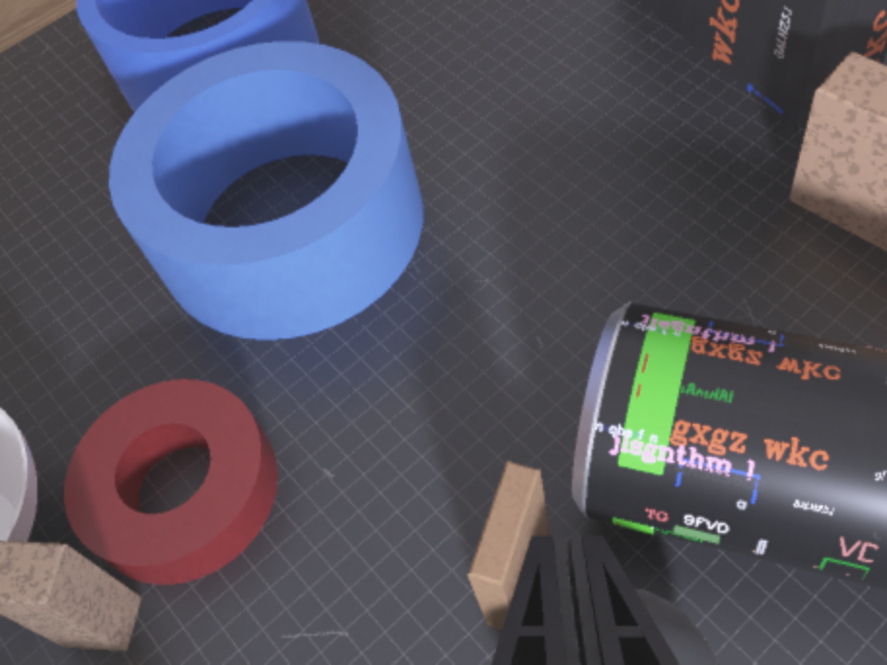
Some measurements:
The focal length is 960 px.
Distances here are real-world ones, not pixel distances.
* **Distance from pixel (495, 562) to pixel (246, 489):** 3.8 in
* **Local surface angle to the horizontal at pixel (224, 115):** 90 deg
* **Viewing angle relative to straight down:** 33 deg
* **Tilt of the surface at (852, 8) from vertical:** 0 deg
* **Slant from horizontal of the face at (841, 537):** 63 deg
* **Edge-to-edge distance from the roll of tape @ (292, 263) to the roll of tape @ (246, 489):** 1.1 in
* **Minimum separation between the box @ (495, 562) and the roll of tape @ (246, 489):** 3.2 in
